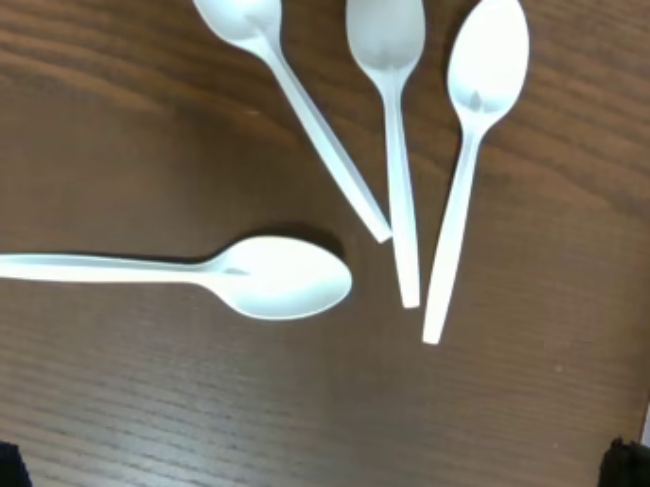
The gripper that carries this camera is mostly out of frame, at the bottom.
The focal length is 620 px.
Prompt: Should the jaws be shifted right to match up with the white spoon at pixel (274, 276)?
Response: no

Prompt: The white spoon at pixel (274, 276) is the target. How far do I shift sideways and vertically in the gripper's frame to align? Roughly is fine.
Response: left: 0.01 m, then down: 0.06 m

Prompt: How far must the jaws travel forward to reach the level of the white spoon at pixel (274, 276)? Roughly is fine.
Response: 0.18 m

